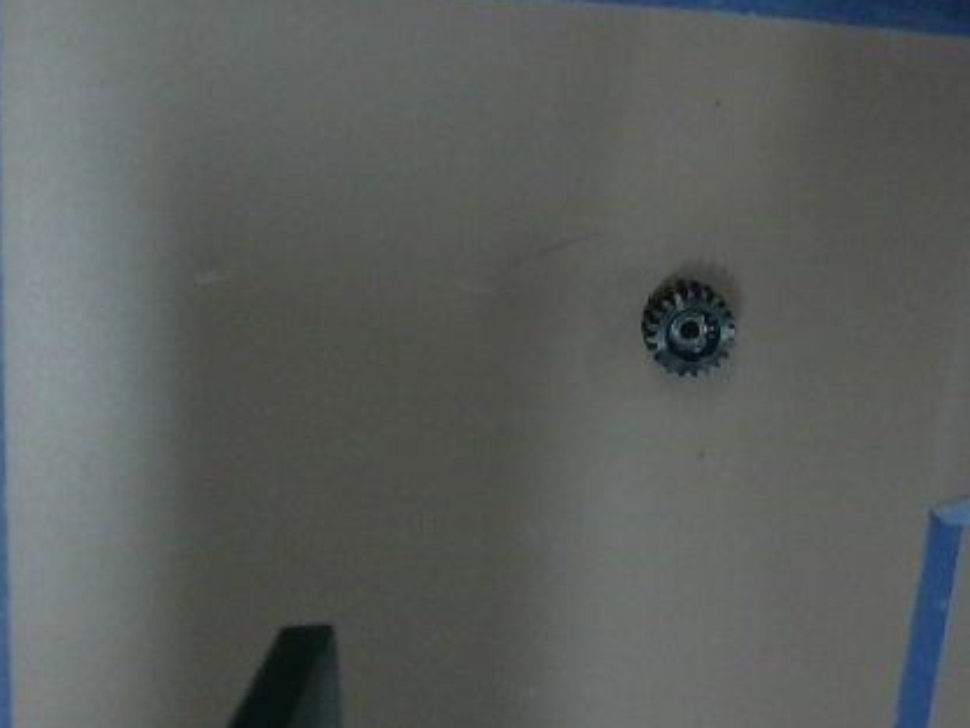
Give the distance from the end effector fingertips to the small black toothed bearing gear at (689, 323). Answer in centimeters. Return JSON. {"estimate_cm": 11.2}
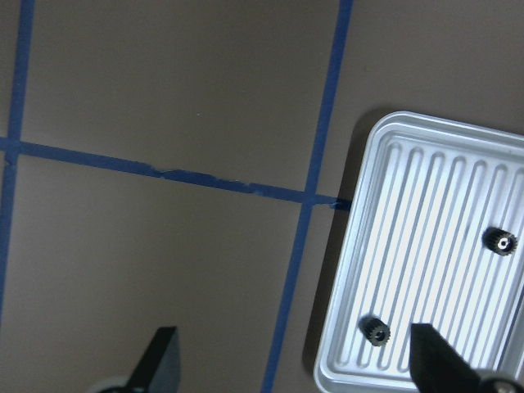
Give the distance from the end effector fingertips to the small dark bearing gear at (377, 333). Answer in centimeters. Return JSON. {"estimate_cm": 21.7}
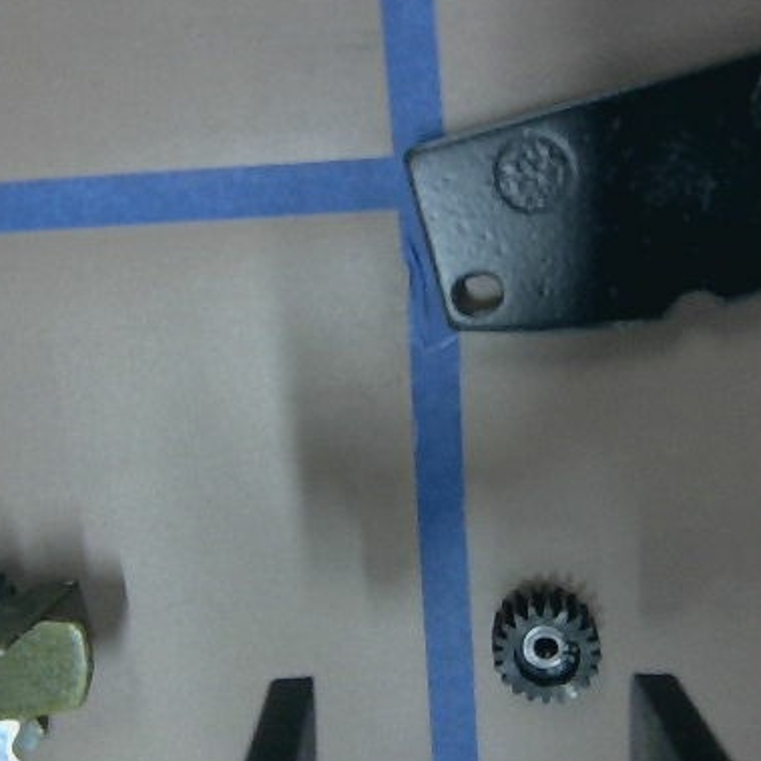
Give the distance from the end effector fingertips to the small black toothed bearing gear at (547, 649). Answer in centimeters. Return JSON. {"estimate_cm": 3.4}
